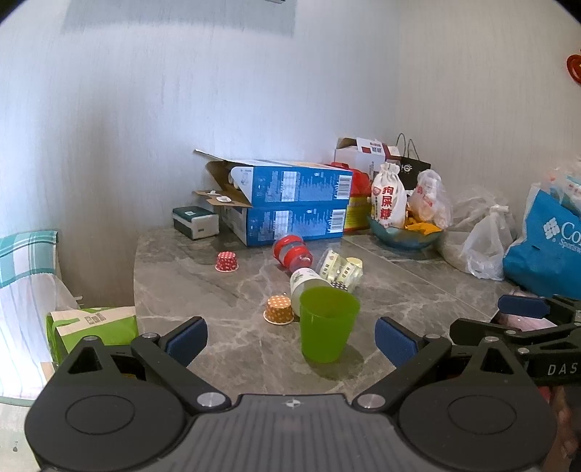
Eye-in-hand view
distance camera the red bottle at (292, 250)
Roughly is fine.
547 millimeters.

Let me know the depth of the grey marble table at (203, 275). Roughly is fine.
531 millimeters.

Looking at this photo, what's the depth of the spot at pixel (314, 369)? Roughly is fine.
324 millimeters.

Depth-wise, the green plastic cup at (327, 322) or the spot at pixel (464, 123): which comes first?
The green plastic cup at (327, 322).

